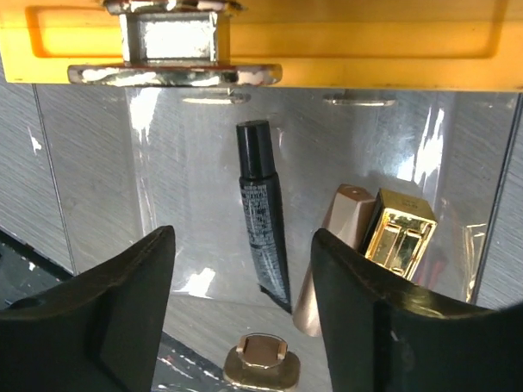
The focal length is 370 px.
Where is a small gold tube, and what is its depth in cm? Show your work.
Position in the image: (403, 223)
Endpoints: (369, 224), (427, 243)
Apparent size = sqrt((427 - 369)**2 + (243 - 224)**2) = 61 px
True size ~ 2.5 cm
Depth = focal length * true size / apparent size = 370 * 2.5 / 61 = 15.2 cm
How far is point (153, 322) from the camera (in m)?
0.117
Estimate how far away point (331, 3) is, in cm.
9.2
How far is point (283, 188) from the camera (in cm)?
27.1
